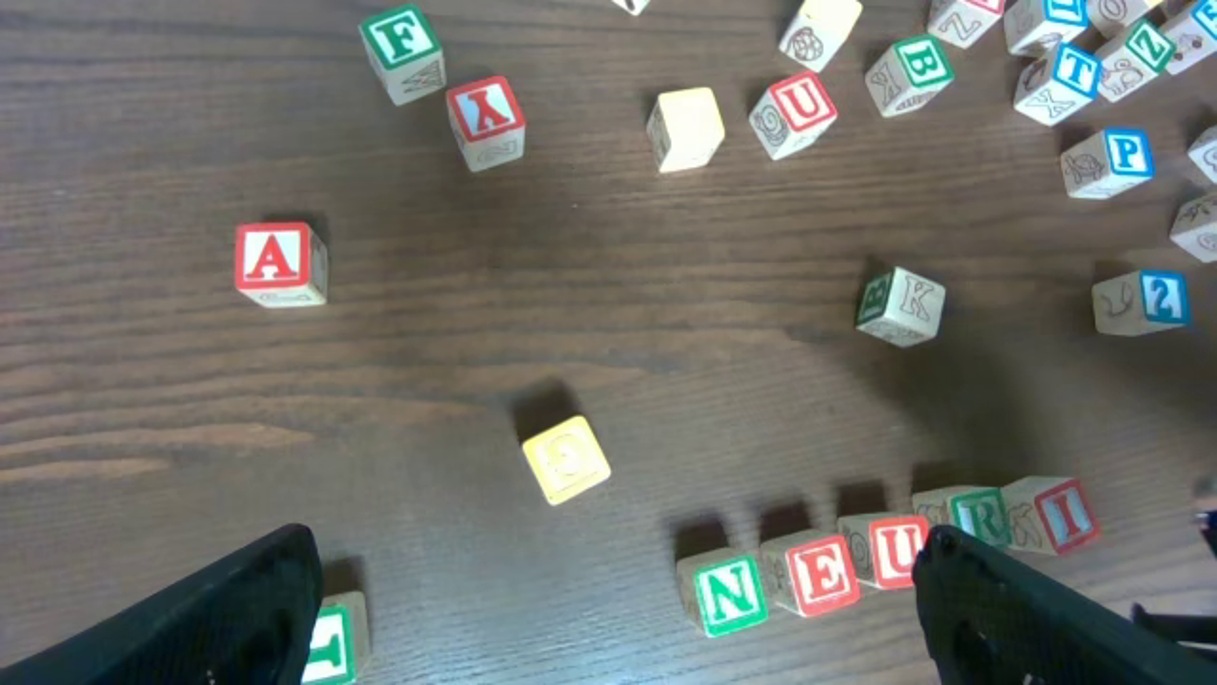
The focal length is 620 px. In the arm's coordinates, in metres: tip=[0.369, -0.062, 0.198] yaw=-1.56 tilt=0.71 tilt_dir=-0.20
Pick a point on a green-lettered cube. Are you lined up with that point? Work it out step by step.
Green-lettered cube: pixel (404, 46)
Spot straight below the gripper: (531, 515)
Offset right in the image ~ -0.073 m
Offset up in the image ~ 0.219 m
Image right, in the arm's axes = (cos(yaw), sin(yaw)) = (cos(-1.56), sin(-1.56)) = (0.011, -1.000)
Image up, in the arm's axes = (-sin(yaw), cos(yaw)) = (1.000, 0.011)
Move = offset right * image right + offset up * image up = -0.073 * (0.011, -1.000) + 0.219 * (1.000, 0.011) = (0.218, 0.075) m
New position = tip + move = (0.369, -0.062) + (0.218, 0.075) = (0.587, 0.013) m
Length of the move = sqrt(0.218**2 + 0.075**2) = 0.231 m
Lined up (within 0.02 m)? 0.231 >= 0.02, so no
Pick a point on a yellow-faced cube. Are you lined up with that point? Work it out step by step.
Yellow-faced cube: pixel (567, 463)
Spot straight below the gripper: (531, 515)
Offset right in the image ~ 0.013 m
Offset up in the image ~ 0.024 m
Image right, in the arm's axes = (cos(yaw), sin(yaw)) = (cos(-1.56), sin(-1.56)) = (0.011, -1.000)
Image up, in the arm's axes = (-sin(yaw), cos(yaw)) = (1.000, 0.011)
Move = offset right * image right + offset up * image up = 0.013 * (0.011, -1.000) + 0.024 * (1.000, 0.011) = (0.024, -0.013) m
New position = tip + move = (0.369, -0.062) + (0.024, -0.013) = (0.393, -0.075) m
Length of the move = sqrt(0.024**2 + (-0.013)**2) = 0.027 m
Lined up (within 0.02 m)? 0.027 >= 0.02, so no
